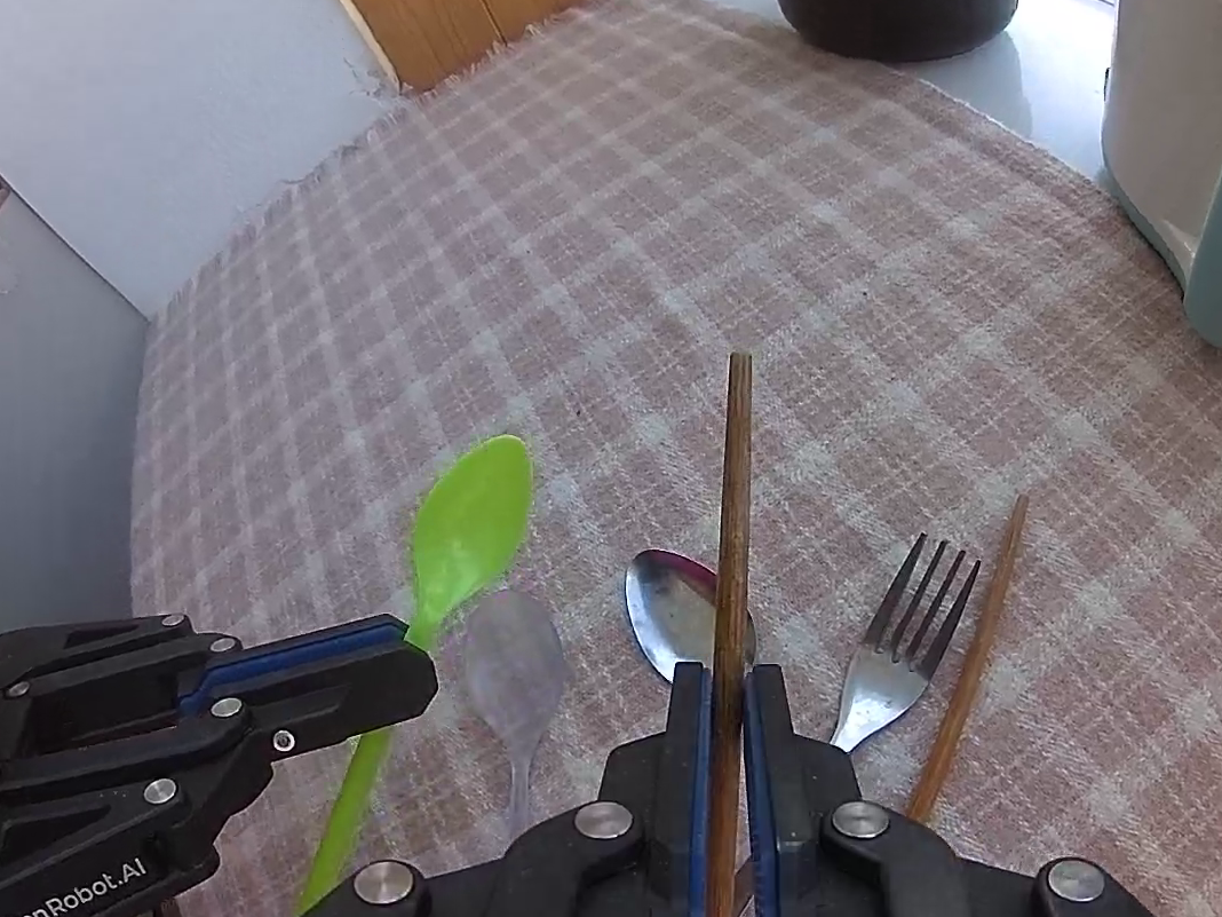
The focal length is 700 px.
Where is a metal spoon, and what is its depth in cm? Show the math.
Position in the image: (666, 587)
Edges: (669, 551), (669, 680)
Span in pixels = 680 - 551 = 129 px
True span ~ 4.1 cm
Distance from the camera = focal length * true span / span in pixels = 700 * 4.1 / 129 = 22.2 cm
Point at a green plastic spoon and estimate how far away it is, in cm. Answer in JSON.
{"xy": [476, 510], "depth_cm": 15.4}
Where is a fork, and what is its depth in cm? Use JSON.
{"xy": [889, 670], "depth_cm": 19.7}
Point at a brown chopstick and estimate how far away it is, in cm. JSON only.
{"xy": [939, 758], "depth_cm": 17.9}
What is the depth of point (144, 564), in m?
0.318
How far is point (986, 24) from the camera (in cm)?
31.0
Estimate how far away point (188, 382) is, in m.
0.386
